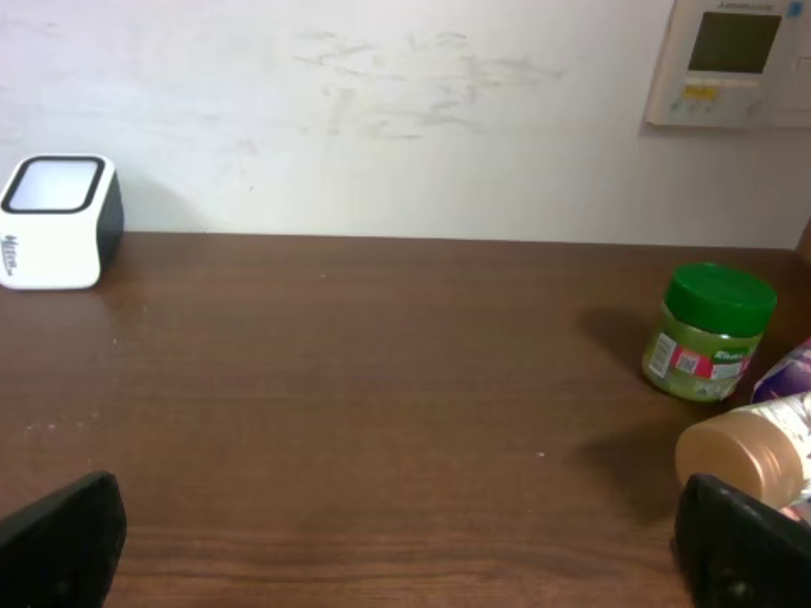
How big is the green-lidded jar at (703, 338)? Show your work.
Physical span ≈ 9.6 cm
Edge pixels: (679, 395), (733, 269)
Span in pixels = √((733 − 679)² + (395 − 269)²) = 137 px
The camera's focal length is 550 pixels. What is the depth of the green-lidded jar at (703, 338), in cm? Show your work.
Distance = focal length × physical span / span in pixels = 550 × 9.6 / 137 = 38.5 cm
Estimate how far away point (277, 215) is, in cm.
60.8
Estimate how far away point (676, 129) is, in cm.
59.0
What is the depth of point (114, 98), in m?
0.539
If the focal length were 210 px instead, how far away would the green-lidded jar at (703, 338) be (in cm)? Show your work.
Distance = focal length × physical span / span in pixels = 210 × 9.6 / 137 = 14.7 cm
